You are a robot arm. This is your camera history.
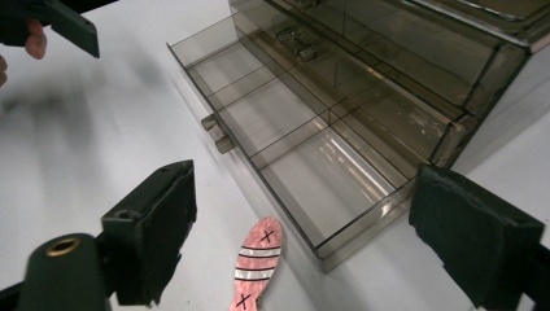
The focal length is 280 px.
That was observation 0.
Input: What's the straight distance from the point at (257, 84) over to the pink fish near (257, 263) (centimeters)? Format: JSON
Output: {"answer_cm": 15.2}
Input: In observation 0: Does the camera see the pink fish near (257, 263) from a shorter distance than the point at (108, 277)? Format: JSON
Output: {"answer": false}
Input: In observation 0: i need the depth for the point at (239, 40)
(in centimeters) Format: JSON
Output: {"answer_cm": 28.2}
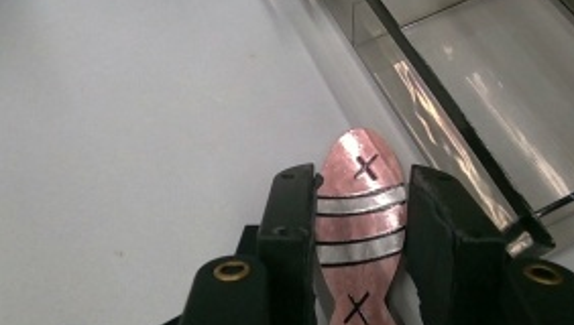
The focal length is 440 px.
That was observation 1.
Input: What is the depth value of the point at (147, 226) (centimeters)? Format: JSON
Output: {"answer_cm": 11.8}
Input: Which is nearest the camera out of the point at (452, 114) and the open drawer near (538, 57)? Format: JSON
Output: {"answer": "point at (452, 114)"}
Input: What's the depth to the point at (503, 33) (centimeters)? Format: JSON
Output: {"answer_cm": 13.2}
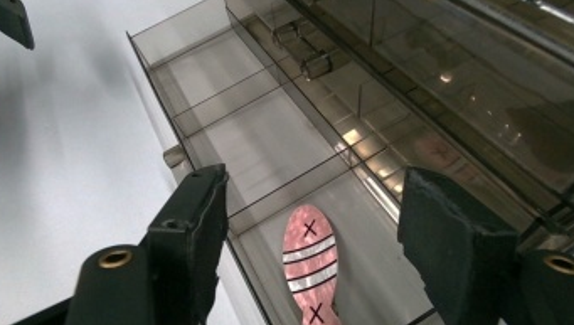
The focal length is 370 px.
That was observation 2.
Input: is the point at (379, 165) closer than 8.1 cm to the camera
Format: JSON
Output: {"answer": false}
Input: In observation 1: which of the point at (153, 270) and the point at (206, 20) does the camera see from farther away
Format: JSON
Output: {"answer": "point at (206, 20)"}
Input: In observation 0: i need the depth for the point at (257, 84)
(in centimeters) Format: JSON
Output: {"answer_cm": 24.5}
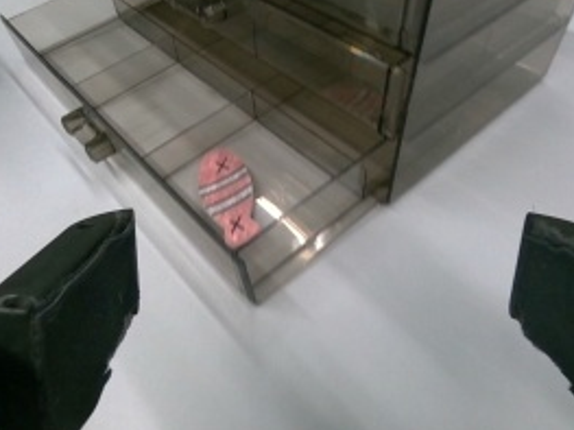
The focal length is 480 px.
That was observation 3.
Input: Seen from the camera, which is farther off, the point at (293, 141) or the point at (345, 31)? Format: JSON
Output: {"answer": "point at (293, 141)"}
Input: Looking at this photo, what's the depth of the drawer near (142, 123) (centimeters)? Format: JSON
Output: {"answer_cm": 24.4}
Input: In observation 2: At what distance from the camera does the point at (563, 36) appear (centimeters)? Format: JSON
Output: {"answer_cm": 7.1}
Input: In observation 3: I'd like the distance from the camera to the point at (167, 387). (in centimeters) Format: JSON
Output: {"answer_cm": 15.9}
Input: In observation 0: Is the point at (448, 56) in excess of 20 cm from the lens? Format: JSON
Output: {"answer": false}
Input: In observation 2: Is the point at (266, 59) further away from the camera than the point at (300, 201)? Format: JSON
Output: {"answer": true}
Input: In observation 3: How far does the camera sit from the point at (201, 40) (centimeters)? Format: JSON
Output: {"answer_cm": 25.1}
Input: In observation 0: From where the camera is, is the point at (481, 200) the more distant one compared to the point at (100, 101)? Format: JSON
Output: {"answer": false}
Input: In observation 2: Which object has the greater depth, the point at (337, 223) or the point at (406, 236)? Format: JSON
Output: {"answer": "point at (337, 223)"}
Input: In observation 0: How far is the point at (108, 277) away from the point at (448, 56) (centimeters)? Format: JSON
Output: {"answer_cm": 12.9}
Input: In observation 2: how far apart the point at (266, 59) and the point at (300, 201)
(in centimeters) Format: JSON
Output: {"answer_cm": 9.6}
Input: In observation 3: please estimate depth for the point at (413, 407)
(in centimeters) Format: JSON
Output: {"answer_cm": 15.2}
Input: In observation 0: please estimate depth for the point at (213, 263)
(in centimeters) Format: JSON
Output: {"answer_cm": 16.2}
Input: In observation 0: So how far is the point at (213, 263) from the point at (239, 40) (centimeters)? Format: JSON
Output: {"answer_cm": 21.4}
